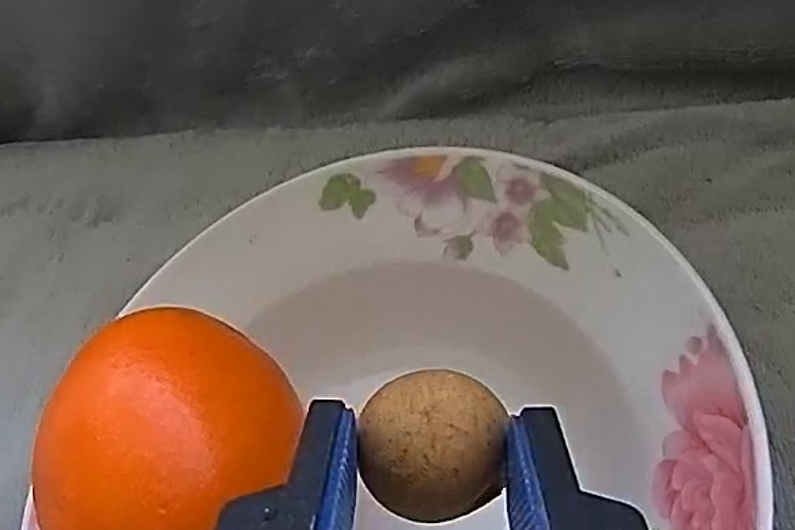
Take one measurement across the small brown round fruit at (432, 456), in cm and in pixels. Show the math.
Physical span ~ 2.3 cm
Edge pixels: (432, 370), (432, 522)
Span in pixels = 522 - 370 = 152 px
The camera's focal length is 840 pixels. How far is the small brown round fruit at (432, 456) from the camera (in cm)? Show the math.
Depth = focal length * physical span / span in pixels = 840 * 2.3 / 152 = 12.7 cm
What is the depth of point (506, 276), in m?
0.19
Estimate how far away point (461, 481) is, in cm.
11.8
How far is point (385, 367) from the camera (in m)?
0.21
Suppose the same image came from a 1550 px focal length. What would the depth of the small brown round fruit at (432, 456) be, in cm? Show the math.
Depth = focal length * physical span / span in pixels = 1550 * 2.3 / 152 = 23.5 cm
